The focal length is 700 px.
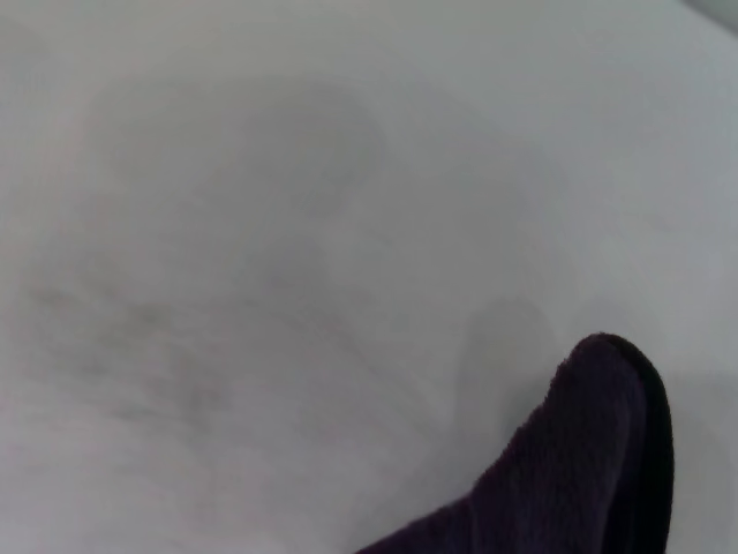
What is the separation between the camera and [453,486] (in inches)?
10.21

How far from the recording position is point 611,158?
0.315 meters

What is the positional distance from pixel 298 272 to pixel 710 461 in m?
0.179

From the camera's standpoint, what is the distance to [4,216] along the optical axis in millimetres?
266

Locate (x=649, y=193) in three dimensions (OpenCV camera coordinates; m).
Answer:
(0.121, -0.038, 0.312)

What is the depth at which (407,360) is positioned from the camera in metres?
0.273

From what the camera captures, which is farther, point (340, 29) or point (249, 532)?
point (340, 29)

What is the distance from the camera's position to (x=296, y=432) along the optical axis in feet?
0.847

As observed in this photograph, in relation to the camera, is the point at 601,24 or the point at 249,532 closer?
the point at 249,532

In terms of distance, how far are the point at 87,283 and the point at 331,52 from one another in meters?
0.142

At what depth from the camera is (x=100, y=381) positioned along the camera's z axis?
25.4cm

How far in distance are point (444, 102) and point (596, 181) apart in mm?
76

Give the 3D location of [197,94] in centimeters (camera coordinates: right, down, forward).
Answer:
(-7.4, -7.7, 29.1)

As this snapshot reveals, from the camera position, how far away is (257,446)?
0.835ft

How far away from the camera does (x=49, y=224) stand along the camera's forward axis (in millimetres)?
267

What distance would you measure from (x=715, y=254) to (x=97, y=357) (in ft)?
0.844

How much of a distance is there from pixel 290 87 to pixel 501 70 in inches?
3.80

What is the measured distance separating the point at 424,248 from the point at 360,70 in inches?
3.38

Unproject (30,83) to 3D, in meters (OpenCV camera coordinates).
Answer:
(-0.139, -0.078, 0.282)

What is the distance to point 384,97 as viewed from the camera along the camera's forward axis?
30.6 cm
